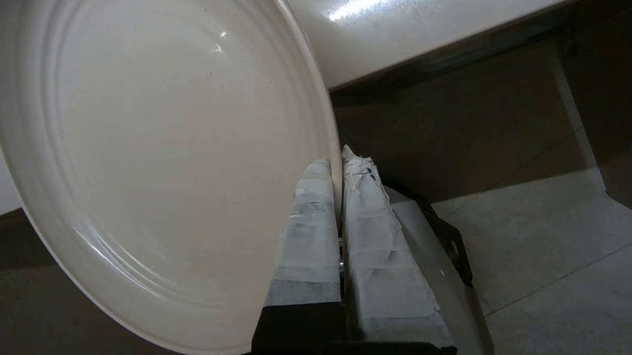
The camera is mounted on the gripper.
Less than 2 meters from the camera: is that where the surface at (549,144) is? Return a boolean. True
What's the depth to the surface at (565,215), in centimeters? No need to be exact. 101
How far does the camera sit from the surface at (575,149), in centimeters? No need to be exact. 97
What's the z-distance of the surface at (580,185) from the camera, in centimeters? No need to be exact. 98
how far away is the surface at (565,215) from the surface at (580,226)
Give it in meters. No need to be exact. 0.05
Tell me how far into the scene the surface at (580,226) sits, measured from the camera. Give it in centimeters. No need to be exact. 101
